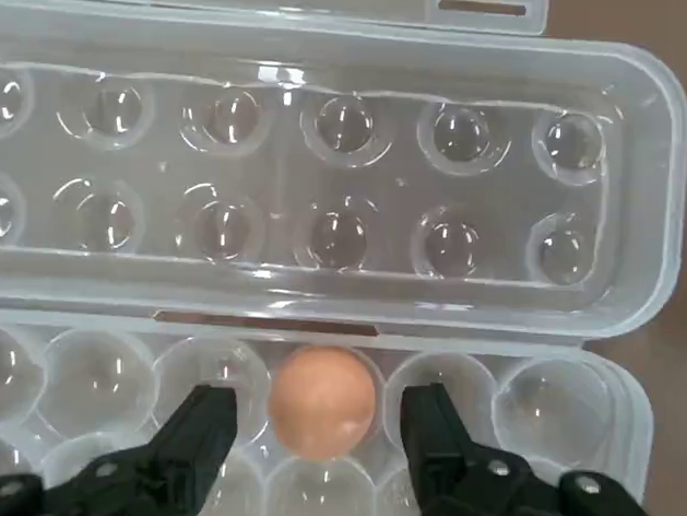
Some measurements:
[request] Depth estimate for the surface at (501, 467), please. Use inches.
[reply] ~4 inches
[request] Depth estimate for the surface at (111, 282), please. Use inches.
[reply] ~7 inches
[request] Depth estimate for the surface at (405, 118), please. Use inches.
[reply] ~7 inches
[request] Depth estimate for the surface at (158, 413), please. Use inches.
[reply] ~7 inches
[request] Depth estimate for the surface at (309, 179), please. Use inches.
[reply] ~7 inches
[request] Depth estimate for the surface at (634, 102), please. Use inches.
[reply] ~6 inches
